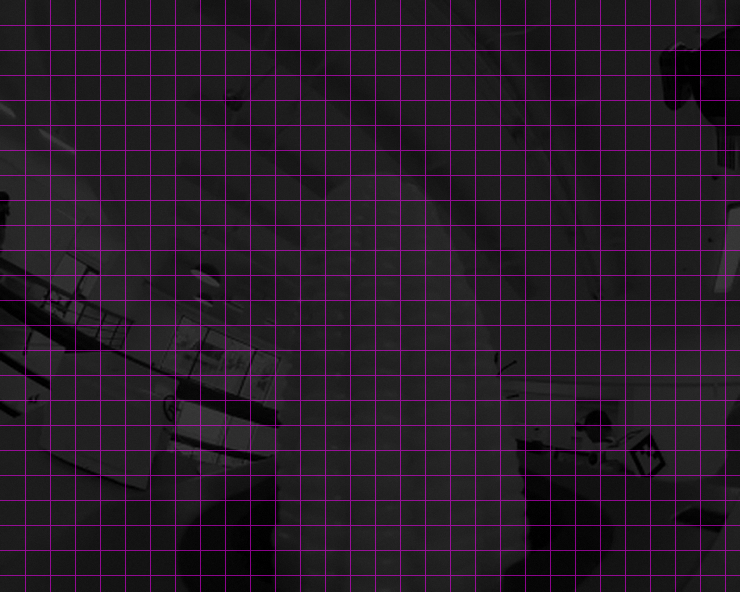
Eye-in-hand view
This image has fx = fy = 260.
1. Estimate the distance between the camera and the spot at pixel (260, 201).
14.1 ft.
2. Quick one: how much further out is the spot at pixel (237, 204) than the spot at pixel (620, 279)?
5.1 ft.
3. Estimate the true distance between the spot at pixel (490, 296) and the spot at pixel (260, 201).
14.3 ft.
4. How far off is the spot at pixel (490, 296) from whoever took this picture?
14.8 ft.
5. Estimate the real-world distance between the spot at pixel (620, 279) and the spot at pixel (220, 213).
21.7 ft.
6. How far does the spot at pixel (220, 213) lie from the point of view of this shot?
15.2 ft.
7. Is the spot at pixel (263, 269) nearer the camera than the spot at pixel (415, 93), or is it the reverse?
The spot at pixel (415, 93).
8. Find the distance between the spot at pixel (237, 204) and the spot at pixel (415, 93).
11.3 ft.
